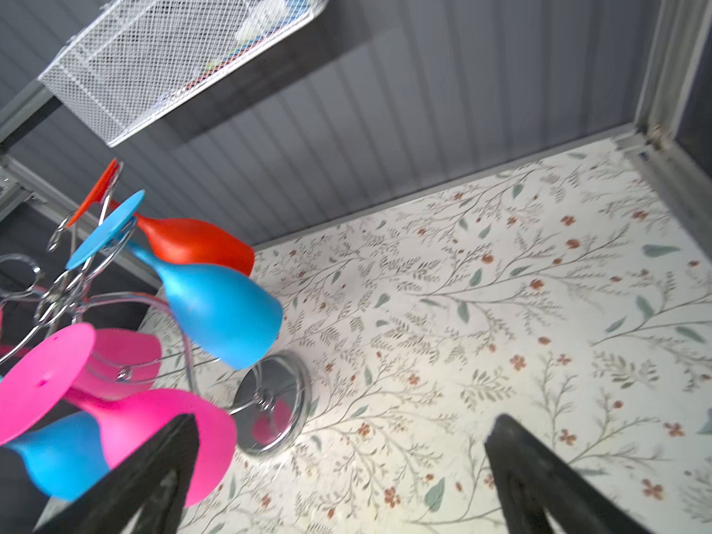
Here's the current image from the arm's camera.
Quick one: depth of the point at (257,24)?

Roughly 348 mm from the viewpoint.

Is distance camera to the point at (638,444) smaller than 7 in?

no

